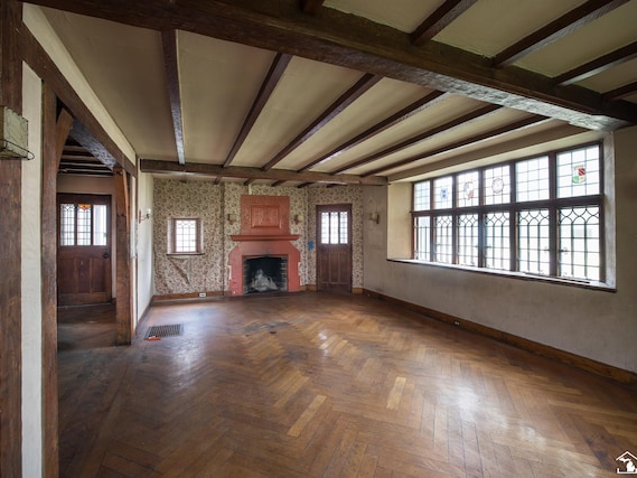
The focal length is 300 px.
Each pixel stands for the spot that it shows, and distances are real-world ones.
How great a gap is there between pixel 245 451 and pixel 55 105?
2.47 meters

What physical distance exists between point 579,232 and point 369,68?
342 cm

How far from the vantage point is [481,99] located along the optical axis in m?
2.25

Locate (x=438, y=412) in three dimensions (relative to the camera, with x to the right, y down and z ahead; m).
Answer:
(0.97, 1.40, 2.41)

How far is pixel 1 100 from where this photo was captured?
3.75ft

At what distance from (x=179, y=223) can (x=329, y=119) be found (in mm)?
4947

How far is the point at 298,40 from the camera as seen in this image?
62.2 inches

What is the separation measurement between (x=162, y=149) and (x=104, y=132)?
4.87ft

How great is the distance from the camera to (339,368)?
3172mm

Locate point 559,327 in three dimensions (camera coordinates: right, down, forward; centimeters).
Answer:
(274, 101, 342)

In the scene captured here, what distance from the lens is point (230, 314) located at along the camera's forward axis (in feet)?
17.5

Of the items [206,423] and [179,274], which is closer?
[206,423]

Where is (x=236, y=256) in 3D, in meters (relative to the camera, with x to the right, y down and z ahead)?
(-1.89, 0.41, 6.83)

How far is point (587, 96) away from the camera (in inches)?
98.9

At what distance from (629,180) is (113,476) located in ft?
15.8

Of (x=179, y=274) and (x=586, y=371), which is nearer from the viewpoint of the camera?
(x=586, y=371)

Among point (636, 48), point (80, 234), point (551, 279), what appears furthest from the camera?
point (80, 234)

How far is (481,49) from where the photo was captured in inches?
76.9

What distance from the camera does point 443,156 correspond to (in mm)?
4538

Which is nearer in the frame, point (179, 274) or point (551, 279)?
point (551, 279)

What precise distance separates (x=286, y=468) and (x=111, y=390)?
195 cm

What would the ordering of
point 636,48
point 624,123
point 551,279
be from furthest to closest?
point 551,279 > point 624,123 > point 636,48

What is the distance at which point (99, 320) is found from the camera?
4.86 m
